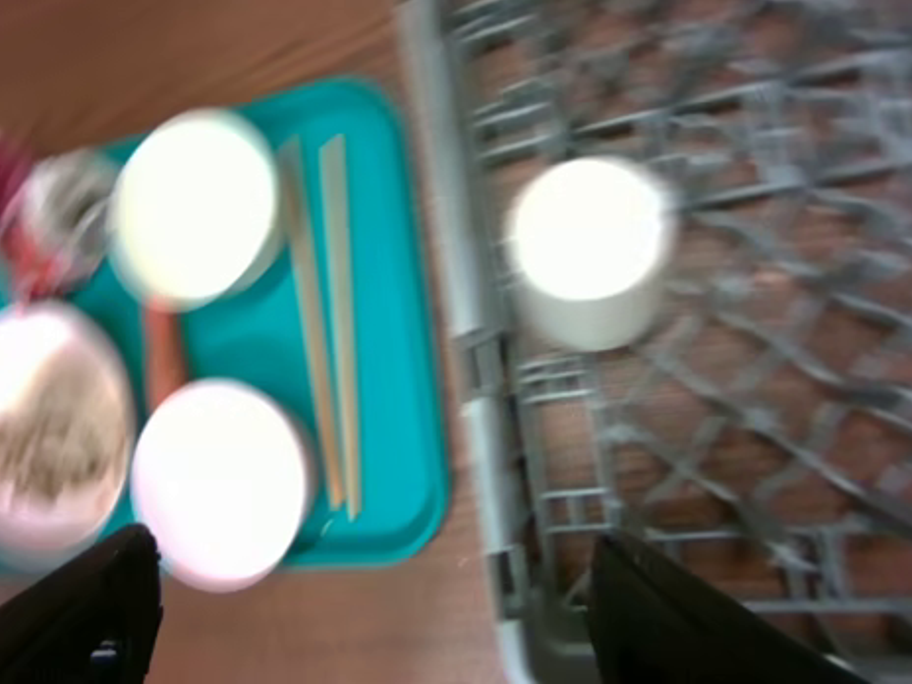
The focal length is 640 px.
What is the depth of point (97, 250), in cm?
47.6
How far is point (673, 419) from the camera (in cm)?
33.6
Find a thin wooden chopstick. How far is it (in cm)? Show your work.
Location: (335, 146)
Edges: (332, 140), (354, 517)
Size in the image = √((354 - 332)² + (517 - 140)²) = 378 px
Real size ≈ 24.4 cm
Distance from the camera = focal length × real size / size in the image = 640 × 24.4 / 378 = 41.3 cm
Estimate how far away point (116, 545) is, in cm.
8.3
